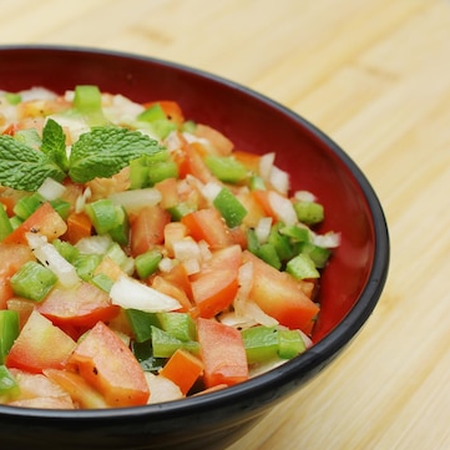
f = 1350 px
Question: I'd like the distance from the camera to the diced tomato seen at (110, 368). Answer in inches.
Answer: 12.5 in

Question: Going by depth from the camera, is the bowl rim seen at (188, 404) the nearer one relative to the diced green pepper seen at (33, 281)? Yes or no?
Answer: yes

Question: how far between the diced green pepper seen at (33, 281) and the bowl rim seen at (188, 404)
Answer in inches.
Answer: 2.5 in

Question: how much further back is the spot at (79, 72) compared to the spot at (66, 382)
Answer in inches.
Answer: 4.7 in

Question: What's the depth to the chopped white onion seen at (141, 297) (inches)?
Answer: 13.2 in

Question: Compute the norm of the vector from the diced tomato seen at (110, 368) to the green herb garnish seen at (54, 155). Answer in inches.
Answer: 2.7 in

Question: Please give distance of the chopped white onion seen at (141, 297) from the spot at (79, 72). Answer in inches.
Answer: 4.9 in

